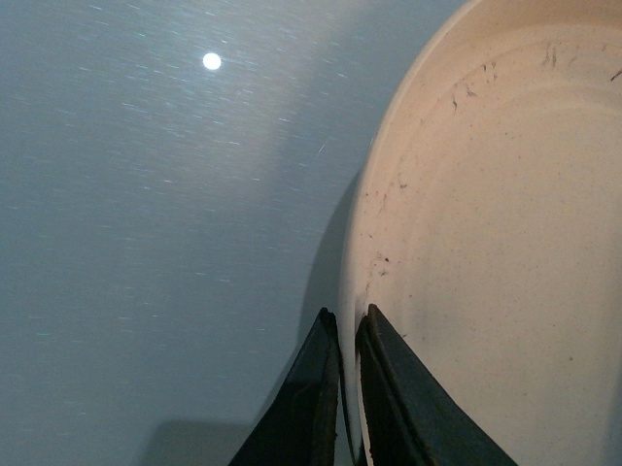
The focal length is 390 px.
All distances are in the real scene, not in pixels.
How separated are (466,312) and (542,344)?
3.1cm

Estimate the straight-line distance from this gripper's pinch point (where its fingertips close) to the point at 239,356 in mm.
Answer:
32

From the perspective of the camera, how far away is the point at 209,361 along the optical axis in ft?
0.352

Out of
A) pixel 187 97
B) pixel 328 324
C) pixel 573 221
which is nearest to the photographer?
pixel 328 324

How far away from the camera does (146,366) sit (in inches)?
4.07

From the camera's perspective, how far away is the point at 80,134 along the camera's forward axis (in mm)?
102

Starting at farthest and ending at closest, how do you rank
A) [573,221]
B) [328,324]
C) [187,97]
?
[573,221], [187,97], [328,324]

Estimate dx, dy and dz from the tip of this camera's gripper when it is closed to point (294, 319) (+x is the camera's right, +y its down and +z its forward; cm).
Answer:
(-1.3, 0.2, 1.1)

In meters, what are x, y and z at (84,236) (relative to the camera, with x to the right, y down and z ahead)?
(-0.060, -0.001, 0.102)

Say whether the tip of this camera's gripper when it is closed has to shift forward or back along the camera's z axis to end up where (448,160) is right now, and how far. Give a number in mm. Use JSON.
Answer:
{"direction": "forward", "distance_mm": 19}

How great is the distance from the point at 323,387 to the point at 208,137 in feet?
0.247

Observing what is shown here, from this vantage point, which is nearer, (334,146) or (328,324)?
(328,324)

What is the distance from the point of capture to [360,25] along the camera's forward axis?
0.408 ft

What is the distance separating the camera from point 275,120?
11.5 centimetres

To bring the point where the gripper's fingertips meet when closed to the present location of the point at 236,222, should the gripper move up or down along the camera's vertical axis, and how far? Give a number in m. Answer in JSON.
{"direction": "up", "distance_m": 0.026}

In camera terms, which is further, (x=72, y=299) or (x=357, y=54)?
(x=357, y=54)

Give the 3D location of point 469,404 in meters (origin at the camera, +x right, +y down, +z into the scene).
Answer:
(0.046, 0.048, 0.112)

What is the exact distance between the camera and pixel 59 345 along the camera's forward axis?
0.099 metres

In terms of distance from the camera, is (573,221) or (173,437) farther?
(573,221)

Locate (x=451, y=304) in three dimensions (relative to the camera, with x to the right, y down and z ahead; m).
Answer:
(0.041, 0.019, 0.114)

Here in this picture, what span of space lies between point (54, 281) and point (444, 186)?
0.371 ft

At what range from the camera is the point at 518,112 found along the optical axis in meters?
0.130

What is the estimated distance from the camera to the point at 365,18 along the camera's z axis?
125mm

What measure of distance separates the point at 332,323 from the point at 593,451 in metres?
0.107

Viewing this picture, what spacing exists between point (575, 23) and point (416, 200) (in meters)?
0.086

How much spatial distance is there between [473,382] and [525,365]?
21 mm

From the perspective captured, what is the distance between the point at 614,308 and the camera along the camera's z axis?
0.433 feet
